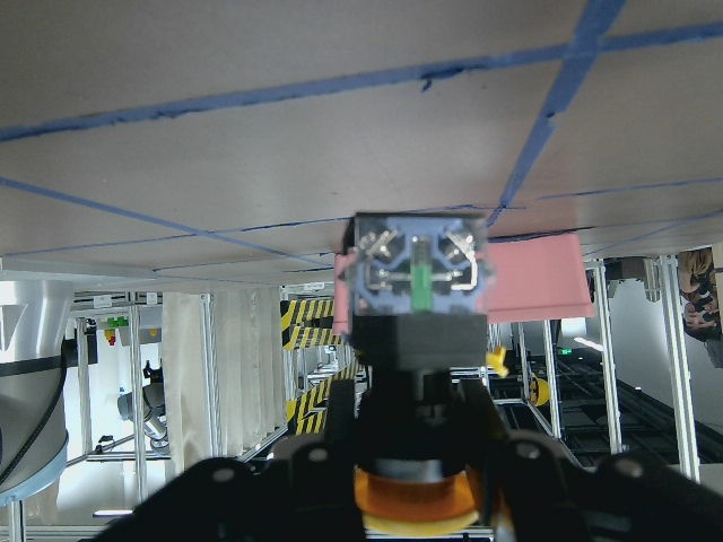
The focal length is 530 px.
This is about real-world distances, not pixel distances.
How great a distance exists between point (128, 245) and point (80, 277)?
0.538 ft

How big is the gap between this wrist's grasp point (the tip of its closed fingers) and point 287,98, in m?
0.103

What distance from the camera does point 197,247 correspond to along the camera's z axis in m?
0.512

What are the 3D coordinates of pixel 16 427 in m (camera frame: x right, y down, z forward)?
(-0.367, 0.164, 0.545)

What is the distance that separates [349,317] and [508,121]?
0.122 meters

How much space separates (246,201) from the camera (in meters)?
0.323

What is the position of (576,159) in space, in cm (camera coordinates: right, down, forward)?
(11.1, -5.9, 28.4)

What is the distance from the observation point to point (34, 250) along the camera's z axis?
1.463ft

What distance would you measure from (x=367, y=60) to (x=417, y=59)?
0.047ft

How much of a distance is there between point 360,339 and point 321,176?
0.164 metres

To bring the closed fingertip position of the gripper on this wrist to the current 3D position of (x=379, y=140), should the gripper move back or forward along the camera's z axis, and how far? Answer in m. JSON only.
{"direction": "forward", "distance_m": 0.064}

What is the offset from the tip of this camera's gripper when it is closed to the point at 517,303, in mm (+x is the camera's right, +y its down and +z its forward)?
(164, 1, 470)

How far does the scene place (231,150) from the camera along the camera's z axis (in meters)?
0.222

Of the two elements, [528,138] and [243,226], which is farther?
[243,226]

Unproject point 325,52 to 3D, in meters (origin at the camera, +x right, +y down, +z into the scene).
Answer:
(-0.012, -0.059, 0.143)

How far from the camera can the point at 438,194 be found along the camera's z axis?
1.142 ft

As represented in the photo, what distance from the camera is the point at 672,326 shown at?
50.94 inches

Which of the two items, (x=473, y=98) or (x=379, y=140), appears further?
(x=379, y=140)

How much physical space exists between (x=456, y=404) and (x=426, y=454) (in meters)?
0.016

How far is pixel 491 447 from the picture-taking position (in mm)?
116

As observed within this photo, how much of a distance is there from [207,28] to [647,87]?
15.0 cm

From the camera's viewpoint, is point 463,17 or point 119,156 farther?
point 119,156

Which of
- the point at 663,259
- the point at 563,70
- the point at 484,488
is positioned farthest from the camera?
the point at 663,259

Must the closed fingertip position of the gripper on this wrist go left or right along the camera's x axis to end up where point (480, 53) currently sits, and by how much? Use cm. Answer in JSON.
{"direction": "right", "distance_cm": 2.0}

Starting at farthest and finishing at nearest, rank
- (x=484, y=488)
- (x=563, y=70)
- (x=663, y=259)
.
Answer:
(x=663, y=259)
(x=563, y=70)
(x=484, y=488)

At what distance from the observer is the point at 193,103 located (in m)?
0.170

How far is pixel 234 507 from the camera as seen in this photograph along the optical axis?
10.1cm
